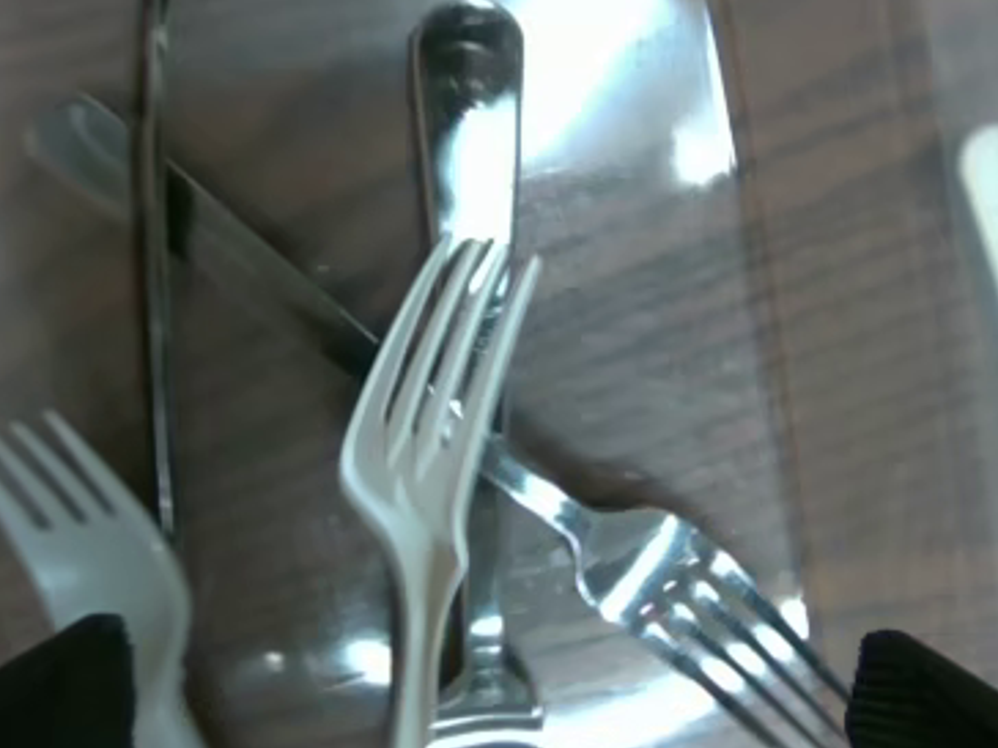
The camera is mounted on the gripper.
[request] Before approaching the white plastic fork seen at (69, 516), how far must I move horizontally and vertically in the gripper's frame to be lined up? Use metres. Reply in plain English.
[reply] To line the gripper up with the white plastic fork seen at (69, 516) in its own frame, it should move 0.080 m to the left and 0.030 m down.
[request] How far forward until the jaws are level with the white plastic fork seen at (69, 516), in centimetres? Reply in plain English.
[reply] Only counting the approach direction, the white plastic fork seen at (69, 516) is forward of the fingertip plane by 6.5 cm.
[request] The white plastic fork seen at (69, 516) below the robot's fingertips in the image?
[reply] No.
